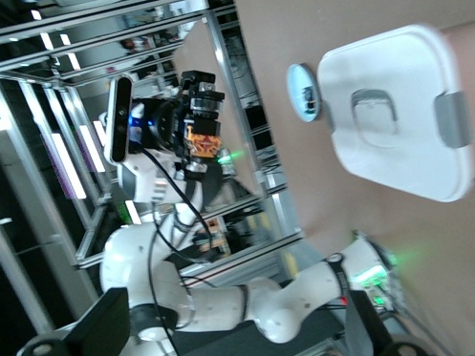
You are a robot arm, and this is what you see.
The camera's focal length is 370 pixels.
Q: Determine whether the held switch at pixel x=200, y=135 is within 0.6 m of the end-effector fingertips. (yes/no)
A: yes
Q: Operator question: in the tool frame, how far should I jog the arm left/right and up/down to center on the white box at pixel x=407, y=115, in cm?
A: 21.0 to the right / 8.6 up
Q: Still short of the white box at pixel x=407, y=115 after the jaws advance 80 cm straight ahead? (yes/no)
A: no
